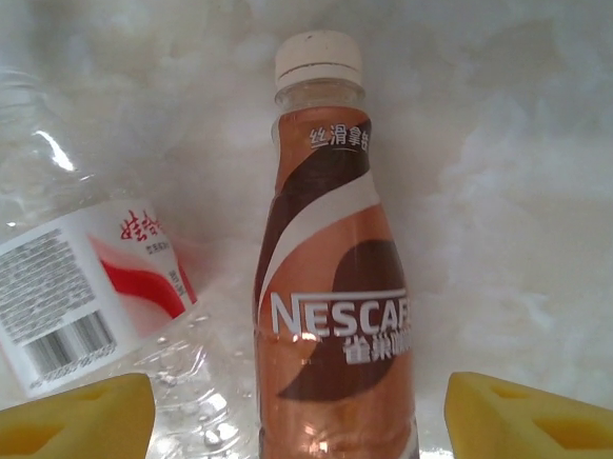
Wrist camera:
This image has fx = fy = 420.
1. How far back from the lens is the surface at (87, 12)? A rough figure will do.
179 millimetres
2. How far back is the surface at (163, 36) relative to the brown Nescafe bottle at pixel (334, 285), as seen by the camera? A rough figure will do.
52 millimetres
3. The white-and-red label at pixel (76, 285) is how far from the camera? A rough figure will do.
127 millimetres
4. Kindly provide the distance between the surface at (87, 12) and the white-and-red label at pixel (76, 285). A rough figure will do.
127 millimetres
